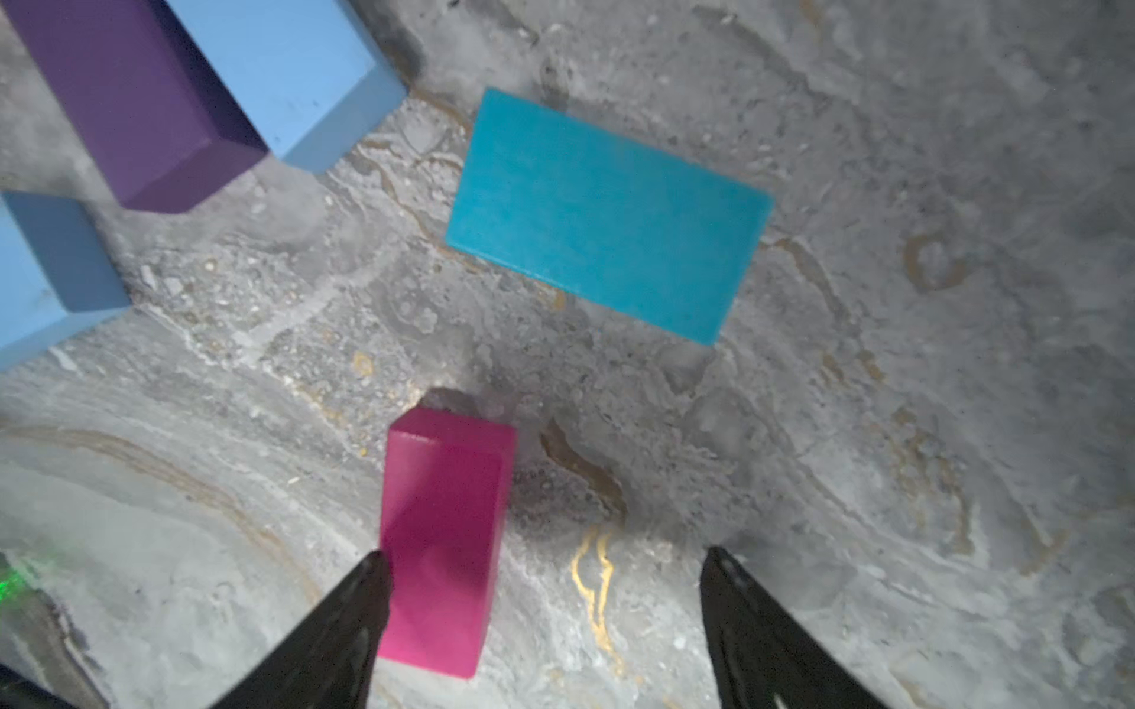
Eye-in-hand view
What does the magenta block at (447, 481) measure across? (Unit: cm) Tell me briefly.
Somewhere near 3 centimeters.

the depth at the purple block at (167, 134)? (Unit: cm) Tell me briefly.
Its depth is about 8 centimeters.

